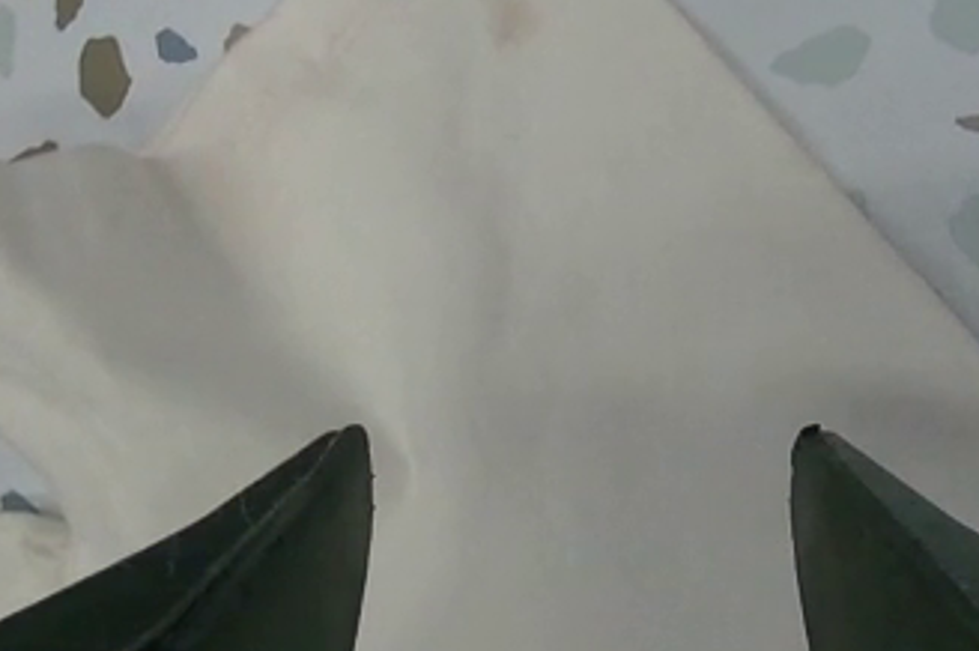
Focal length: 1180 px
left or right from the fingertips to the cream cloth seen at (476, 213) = Left.
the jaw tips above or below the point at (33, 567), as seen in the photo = Above.
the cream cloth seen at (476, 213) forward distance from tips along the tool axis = 8.6 cm.
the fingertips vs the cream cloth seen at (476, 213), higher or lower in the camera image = Lower.
